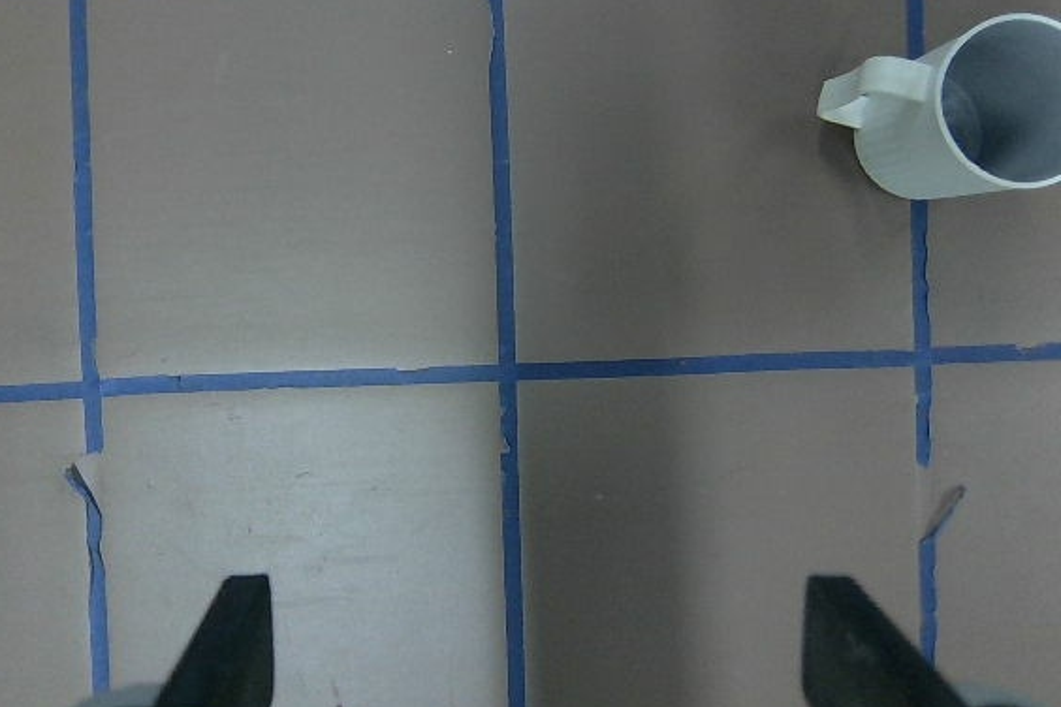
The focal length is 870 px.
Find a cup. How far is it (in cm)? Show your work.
Pixel: (967, 102)
Endpoints: (936, 48), (952, 195)
Span in pixels = sqrt((952 - 936)^2 + (195 - 48)^2) = 148 px
Actual span ≈ 7.6 cm
Distance from the camera = focal length * actual span / span in pixels = 870 * 7.6 / 148 = 44.7 cm
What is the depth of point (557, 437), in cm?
50.5
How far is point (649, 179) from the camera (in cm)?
50.4
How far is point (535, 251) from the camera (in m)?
0.504
